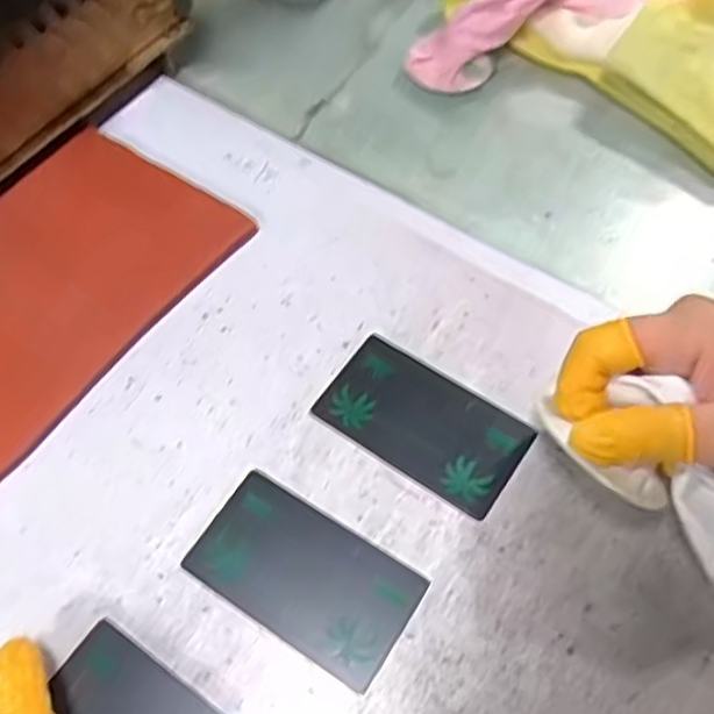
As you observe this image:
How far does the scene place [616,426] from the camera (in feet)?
0.864

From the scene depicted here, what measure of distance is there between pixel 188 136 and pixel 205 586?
0.247 metres

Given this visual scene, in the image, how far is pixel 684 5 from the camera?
429 millimetres

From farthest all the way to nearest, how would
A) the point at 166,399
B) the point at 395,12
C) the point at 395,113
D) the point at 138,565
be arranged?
the point at 395,12, the point at 395,113, the point at 166,399, the point at 138,565

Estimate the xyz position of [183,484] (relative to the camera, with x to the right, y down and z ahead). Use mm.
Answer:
(-72, 53, 317)

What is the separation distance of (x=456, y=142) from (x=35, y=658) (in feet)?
1.031

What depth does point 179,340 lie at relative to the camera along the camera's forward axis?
35.5cm

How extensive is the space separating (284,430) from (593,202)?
201 mm

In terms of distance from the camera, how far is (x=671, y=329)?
26.8 centimetres

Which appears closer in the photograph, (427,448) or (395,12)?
(427,448)

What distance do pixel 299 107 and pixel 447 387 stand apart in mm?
202

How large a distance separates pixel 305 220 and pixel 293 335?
0.070 m

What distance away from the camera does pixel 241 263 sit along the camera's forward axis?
375mm

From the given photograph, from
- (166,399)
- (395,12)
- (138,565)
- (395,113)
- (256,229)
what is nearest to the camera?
(138,565)

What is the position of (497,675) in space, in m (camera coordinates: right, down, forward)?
(0.051, 0.115, 0.277)

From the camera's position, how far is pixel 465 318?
1.167 ft

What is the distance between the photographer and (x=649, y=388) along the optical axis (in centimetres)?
27.5

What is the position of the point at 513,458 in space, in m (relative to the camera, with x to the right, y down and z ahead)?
(0.065, 0.042, 0.319)

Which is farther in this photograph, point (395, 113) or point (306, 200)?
point (395, 113)

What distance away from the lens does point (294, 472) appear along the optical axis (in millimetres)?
319

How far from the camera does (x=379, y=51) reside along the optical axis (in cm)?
46.4

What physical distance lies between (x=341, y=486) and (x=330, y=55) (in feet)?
0.914

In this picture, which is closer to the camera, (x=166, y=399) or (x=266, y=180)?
(x=166, y=399)
